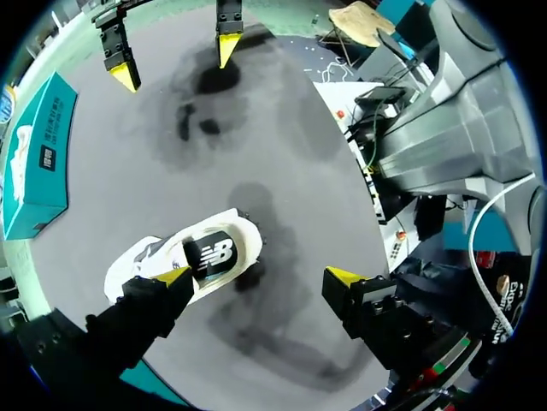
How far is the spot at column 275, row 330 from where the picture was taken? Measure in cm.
Depth: 27.8 centimetres.
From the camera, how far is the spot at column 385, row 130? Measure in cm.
It's 56.5 centimetres away.
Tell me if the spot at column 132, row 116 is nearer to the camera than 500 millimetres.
yes
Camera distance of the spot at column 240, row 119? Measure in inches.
Maybe 11.8 inches.
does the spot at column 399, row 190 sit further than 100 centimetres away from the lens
no
